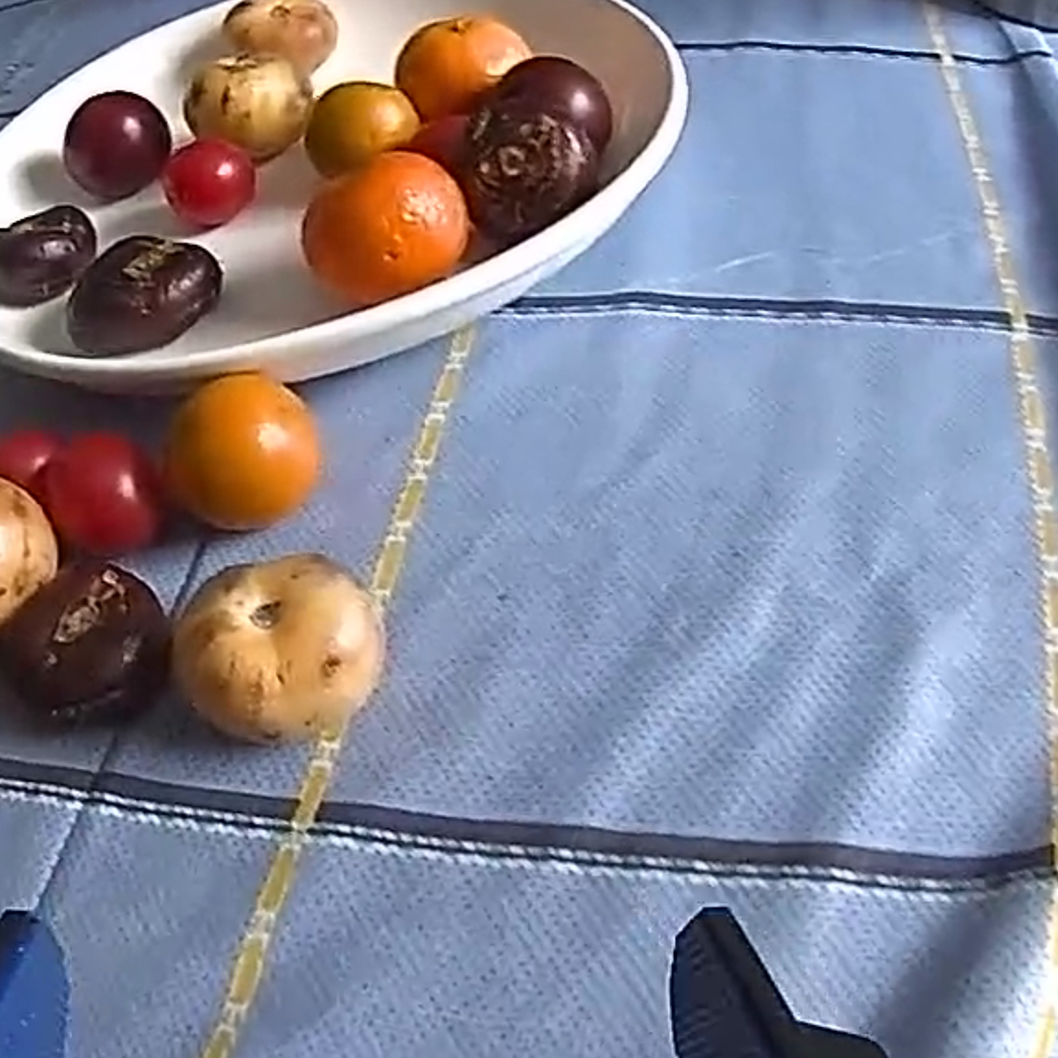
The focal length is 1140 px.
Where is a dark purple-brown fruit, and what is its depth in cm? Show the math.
Pixel: (85, 652)
Opposite edges: (33, 707), (150, 590)
Span in pixels = √((150 − 33)² + (707 − 590)²) = 165 px
True span ≈ 3.9 cm
Depth = focal length × true span / span in pixels = 1140 × 3.9 / 165 = 26.9 cm
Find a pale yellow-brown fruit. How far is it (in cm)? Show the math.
Pixel: (278, 652)
Opposite edges: (174, 663), (382, 635)
Span in pixels = √((382 − 174)² + (663 − 635)²) = 210 px
True span ≈ 4.4 cm
Depth = focal length × true span / span in pixels = 1140 × 4.4 / 210 = 23.9 cm
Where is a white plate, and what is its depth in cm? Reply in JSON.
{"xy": [617, 37], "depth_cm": 34.7}
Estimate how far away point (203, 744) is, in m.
0.255
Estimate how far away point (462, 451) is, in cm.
28.7
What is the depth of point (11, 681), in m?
0.259
